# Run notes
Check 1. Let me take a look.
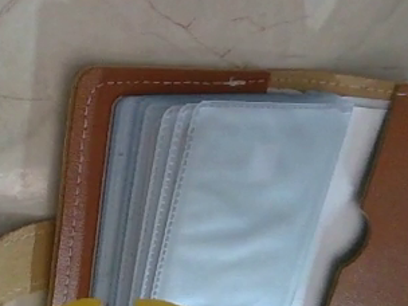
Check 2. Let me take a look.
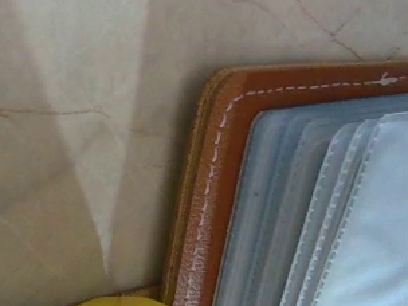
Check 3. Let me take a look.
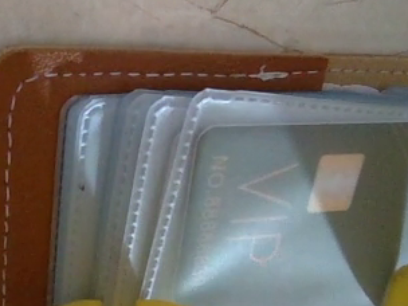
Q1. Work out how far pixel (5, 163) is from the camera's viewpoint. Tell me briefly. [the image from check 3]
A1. Close to 0.074 metres.

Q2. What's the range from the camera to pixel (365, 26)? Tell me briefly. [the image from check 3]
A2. Approximately 0.099 metres.

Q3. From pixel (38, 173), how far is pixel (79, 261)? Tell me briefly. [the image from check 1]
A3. Roughly 0.027 metres.

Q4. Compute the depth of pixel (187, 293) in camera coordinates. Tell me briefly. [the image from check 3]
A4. Depth: 0.093 metres.

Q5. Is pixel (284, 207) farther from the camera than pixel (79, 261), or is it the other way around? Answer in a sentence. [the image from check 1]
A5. Pixel (284, 207) is more distant.

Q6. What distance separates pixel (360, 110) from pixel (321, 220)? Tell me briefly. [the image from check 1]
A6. Just about 0.036 metres.

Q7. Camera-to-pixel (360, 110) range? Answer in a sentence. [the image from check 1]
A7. It's 0.167 metres away.

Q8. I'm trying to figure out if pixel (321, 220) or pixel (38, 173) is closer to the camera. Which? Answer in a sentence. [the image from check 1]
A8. Pretty sure it's pixel (38, 173).

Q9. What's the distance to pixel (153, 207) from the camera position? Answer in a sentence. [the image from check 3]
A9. The camera is 0.083 metres from pixel (153, 207).

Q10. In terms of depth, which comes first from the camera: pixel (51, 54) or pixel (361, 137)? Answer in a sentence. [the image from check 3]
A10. Pixel (51, 54) is closer to the camera.

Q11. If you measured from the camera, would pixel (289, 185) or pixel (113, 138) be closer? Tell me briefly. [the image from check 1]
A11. Looks like pixel (113, 138).

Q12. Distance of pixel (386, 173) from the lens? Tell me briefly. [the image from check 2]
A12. About 0.098 metres from the camera.

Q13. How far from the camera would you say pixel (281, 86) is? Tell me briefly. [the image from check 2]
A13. Maybe 0.087 metres.

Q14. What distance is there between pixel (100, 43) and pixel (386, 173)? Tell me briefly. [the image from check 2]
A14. Looks like 0.056 metres.

